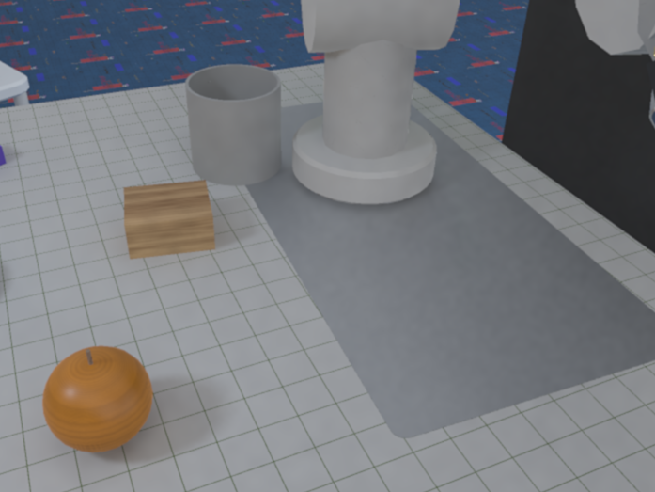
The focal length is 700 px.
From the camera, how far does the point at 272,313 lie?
0.534m

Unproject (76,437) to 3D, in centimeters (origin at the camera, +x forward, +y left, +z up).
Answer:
(39.6, 14.2, -10.9)

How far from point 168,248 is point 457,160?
0.326 m

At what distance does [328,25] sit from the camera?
575 mm

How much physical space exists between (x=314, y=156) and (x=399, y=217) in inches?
3.96

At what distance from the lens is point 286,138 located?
2.528 feet

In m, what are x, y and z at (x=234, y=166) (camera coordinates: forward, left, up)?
(0.673, 0.090, 0.076)

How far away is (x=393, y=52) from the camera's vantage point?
60.9 centimetres

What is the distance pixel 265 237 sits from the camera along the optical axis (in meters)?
0.616

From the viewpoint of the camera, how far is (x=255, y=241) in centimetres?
61.1

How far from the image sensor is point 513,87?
3.737 ft

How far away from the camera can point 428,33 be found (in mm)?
595

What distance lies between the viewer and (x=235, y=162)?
0.670 meters

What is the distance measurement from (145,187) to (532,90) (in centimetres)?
71.1

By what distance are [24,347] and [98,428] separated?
0.137 m

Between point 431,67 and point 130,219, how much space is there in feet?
7.960

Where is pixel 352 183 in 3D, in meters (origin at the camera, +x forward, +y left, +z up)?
(0.648, -0.023, 0.057)
